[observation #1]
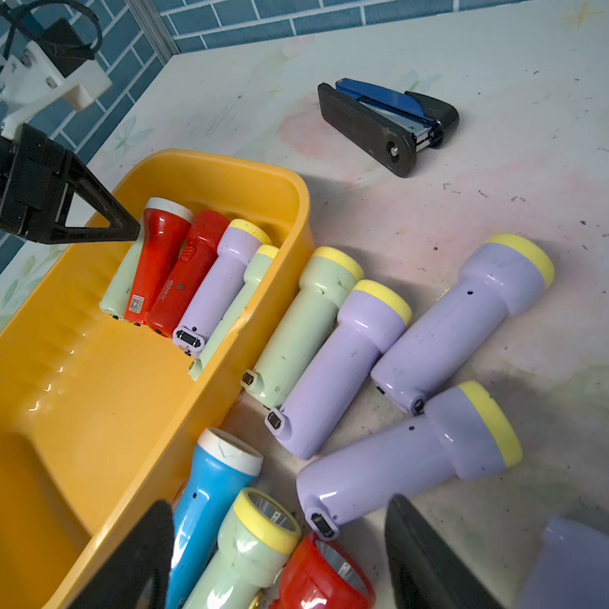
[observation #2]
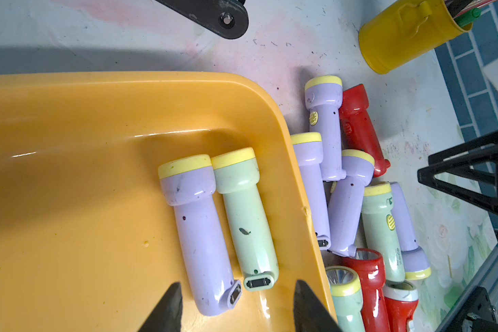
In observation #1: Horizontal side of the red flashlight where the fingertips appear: right
